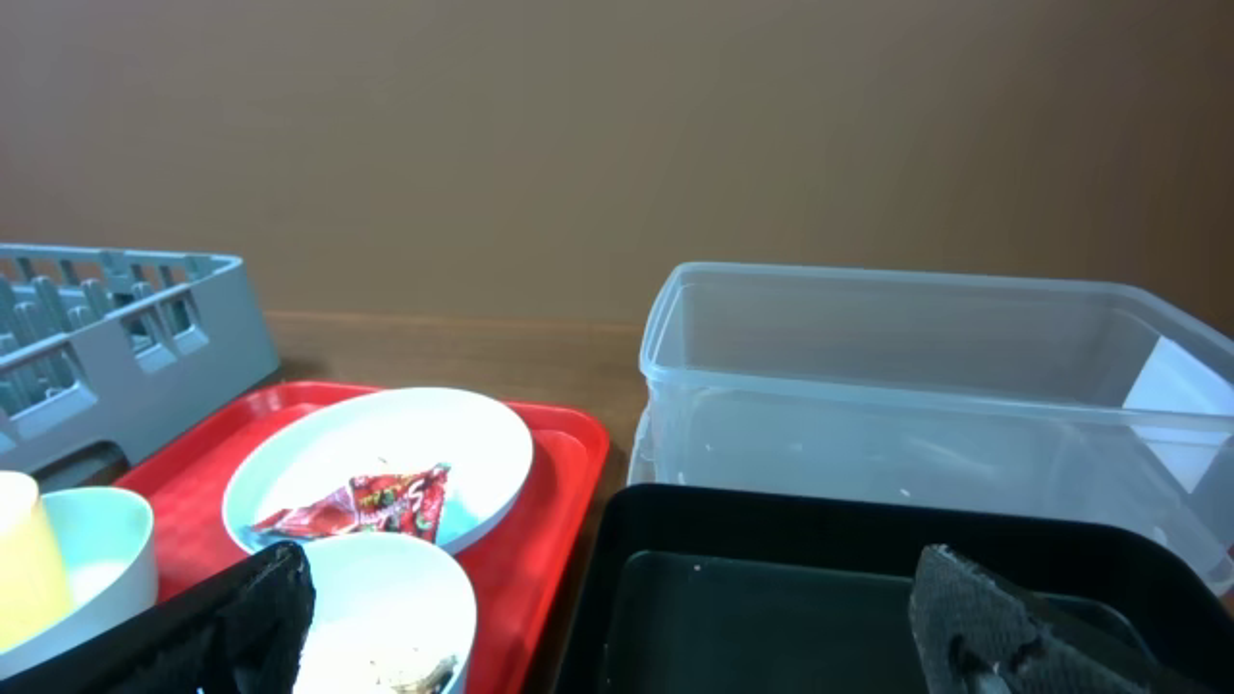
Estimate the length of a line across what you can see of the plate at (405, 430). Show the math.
True span: about 18.2 cm
Edge pixels: (236, 470), (527, 470)
Span in the image = 527 - 236 = 291 px
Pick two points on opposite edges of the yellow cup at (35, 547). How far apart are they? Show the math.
True span: about 6.3 cm
Edge pixels: (35, 480), (35, 633)
Span in the image = 633 - 480 = 153 px
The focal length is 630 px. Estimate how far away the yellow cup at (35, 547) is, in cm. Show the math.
Distance = focal length * true span / span in the image = 630 * 6.3 / 153 = 25.9 cm
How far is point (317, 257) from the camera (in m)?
0.667
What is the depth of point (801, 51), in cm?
50.9
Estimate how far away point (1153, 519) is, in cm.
32.5
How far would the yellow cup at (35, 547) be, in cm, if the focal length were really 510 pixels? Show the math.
Distance = focal length * true span / span in the image = 510 * 6.3 / 153 = 21.0 cm
